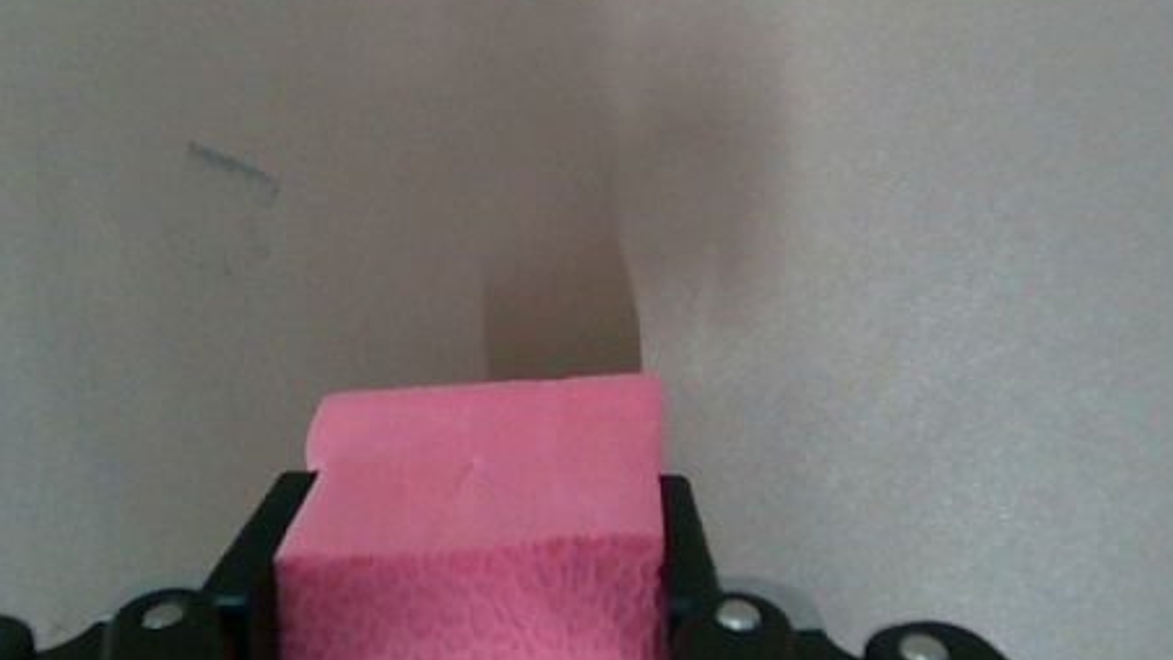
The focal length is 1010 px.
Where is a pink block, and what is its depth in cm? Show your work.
Pixel: (469, 559)
Edge pixels: (279, 584), (656, 584)
Size in the image = 656 − 279 = 377 px
Physical size ≈ 4.8 cm
Depth = focal length × physical size ÷ size in the image = 1010 × 4.8 ÷ 377 = 12.9 cm
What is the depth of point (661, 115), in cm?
18.6
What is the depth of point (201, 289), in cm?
20.7
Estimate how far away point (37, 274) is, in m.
0.211
